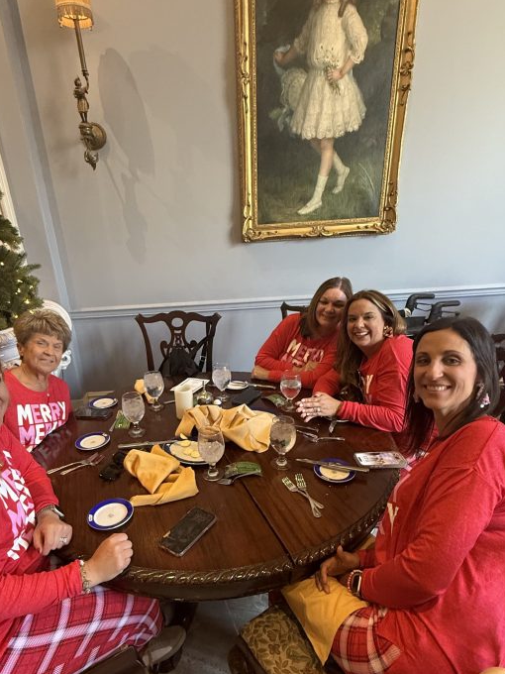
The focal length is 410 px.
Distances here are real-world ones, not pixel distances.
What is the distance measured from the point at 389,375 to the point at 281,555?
1.05 meters

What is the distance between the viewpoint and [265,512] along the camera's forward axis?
1.18m

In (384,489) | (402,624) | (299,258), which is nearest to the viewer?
(402,624)

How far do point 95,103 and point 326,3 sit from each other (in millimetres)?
1570

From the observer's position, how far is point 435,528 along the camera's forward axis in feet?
3.00

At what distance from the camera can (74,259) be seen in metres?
3.17

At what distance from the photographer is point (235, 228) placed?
326 cm

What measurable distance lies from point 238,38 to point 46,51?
1231 millimetres

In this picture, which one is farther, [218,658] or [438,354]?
[218,658]

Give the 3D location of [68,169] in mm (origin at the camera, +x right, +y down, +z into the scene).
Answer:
(-1317, -1153, 3024)

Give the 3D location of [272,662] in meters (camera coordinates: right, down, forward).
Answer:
(0.06, 0.90, 1.03)

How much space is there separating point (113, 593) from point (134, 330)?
2473mm

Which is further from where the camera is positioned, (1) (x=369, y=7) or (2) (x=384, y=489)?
(1) (x=369, y=7)

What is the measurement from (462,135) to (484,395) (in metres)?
2.82

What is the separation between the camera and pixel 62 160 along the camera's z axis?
118 inches

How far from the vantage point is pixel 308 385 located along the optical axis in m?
2.21

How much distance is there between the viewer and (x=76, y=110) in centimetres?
292

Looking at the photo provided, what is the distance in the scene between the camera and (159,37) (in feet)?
9.51

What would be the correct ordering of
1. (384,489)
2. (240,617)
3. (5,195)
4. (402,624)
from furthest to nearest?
1. (5,195)
2. (240,617)
3. (384,489)
4. (402,624)

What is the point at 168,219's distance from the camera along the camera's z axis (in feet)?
10.4

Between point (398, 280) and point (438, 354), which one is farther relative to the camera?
point (398, 280)

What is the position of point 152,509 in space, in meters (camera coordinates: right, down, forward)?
(-0.30, 0.53, 1.17)

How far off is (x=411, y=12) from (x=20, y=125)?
2565 mm
